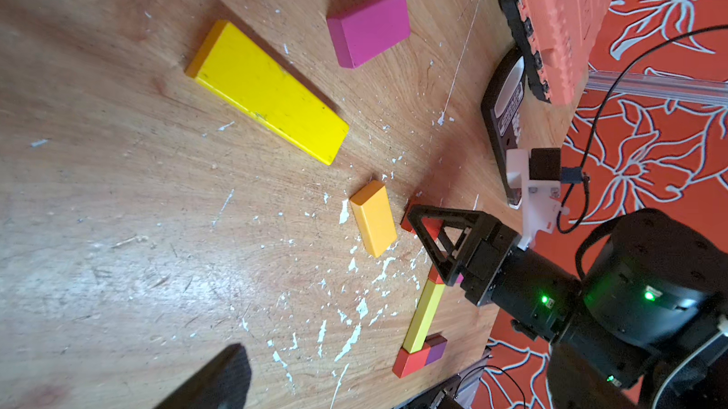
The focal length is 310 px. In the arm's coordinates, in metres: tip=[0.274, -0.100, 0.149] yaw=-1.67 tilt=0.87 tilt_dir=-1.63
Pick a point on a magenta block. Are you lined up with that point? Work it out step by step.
Magenta block: pixel (368, 28)
Where the gripper would land if lowered vertically: (217, 214)
Error right in the picture ~ 0.107 m
Error up in the picture ~ 0.089 m
Picture right, in the arm's axes = (cos(yaw), sin(yaw)) = (cos(-1.67), sin(-1.67)) = (-0.099, -0.995)
Picture up, in the arm's axes = (-sin(yaw), cos(yaw)) = (0.995, -0.099)
Move = error right * picture right + error up * picture up = 0.107 * (-0.099, -0.995) + 0.089 * (0.995, -0.099) = (0.078, -0.115) m
Goal = tip + move = (0.274, -0.100) + (0.078, -0.115) = (0.352, -0.215) m
Length of the move = sqrt(0.078**2 + (-0.115)**2) = 0.139 m
Lined up (within 0.02 m)? 0.139 >= 0.02, so no
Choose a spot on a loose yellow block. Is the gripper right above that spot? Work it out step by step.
Loose yellow block: pixel (267, 92)
Where the gripper would land if lowered vertically: (217, 214)
Error right in the picture ~ 0.034 m
Error up in the picture ~ 0.060 m
Picture right, in the arm's axes = (cos(yaw), sin(yaw)) = (cos(-1.67), sin(-1.67)) = (-0.099, -0.995)
Picture up, in the arm's axes = (-sin(yaw), cos(yaw)) = (0.995, -0.099)
Move = error right * picture right + error up * picture up = 0.034 * (-0.099, -0.995) + 0.060 * (0.995, -0.099) = (0.056, -0.040) m
Goal = tip + move = (0.274, -0.100) + (0.056, -0.040) = (0.330, -0.140) m
Length of the move = sqrt(0.056**2 + (-0.040)**2) = 0.069 m
Lined up (within 0.02 m)? 0.069 >= 0.02, so no
